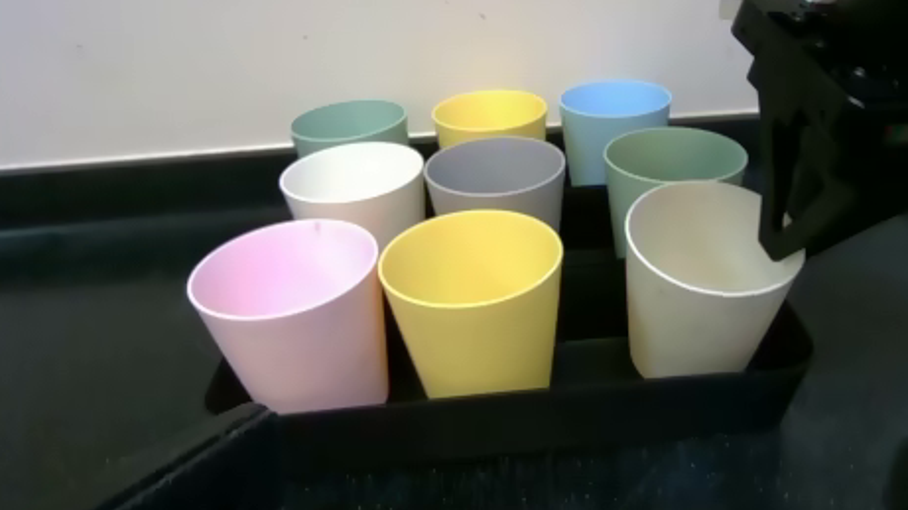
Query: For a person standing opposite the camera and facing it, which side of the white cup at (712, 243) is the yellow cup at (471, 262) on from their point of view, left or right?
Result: right
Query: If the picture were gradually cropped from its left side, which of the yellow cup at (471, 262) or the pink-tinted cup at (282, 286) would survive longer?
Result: the yellow cup
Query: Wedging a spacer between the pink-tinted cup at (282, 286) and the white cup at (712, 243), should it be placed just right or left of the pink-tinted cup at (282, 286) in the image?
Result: right
